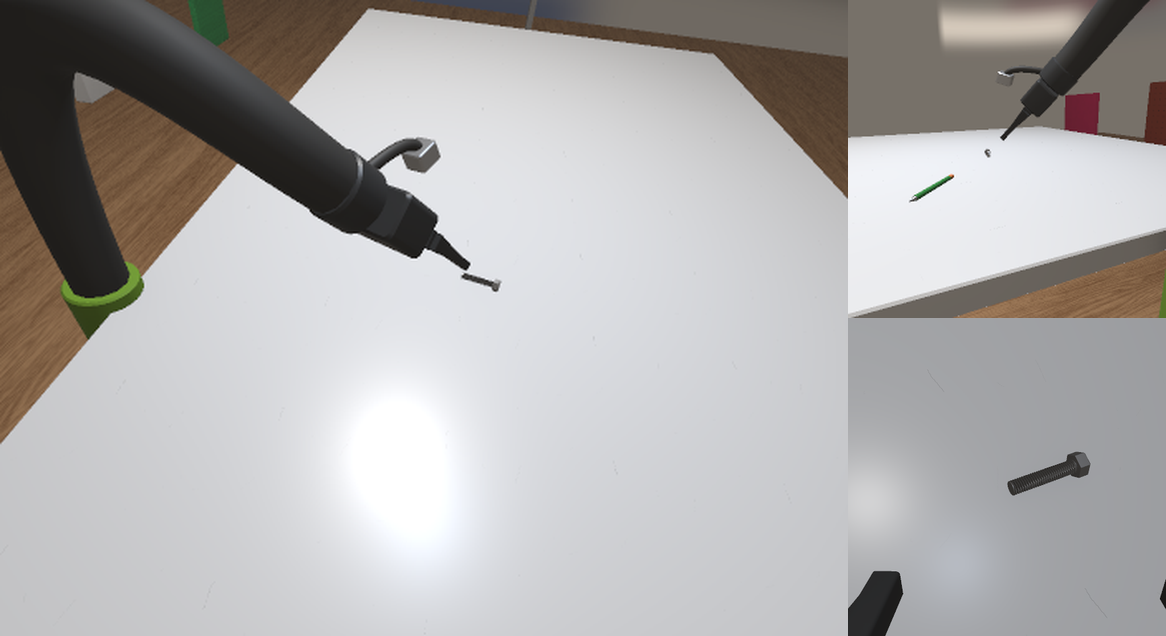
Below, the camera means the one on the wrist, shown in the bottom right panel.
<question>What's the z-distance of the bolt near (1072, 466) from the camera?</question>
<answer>approx. 19.8 cm</answer>
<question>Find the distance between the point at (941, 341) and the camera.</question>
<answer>approx. 22.5 cm</answer>
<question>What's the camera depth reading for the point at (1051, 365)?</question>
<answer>approx. 24.1 cm</answer>
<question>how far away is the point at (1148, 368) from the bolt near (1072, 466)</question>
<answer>approx. 13.7 cm</answer>
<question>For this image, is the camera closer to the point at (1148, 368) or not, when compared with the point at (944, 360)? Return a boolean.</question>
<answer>false</answer>
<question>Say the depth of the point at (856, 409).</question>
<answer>approx. 19.3 cm</answer>
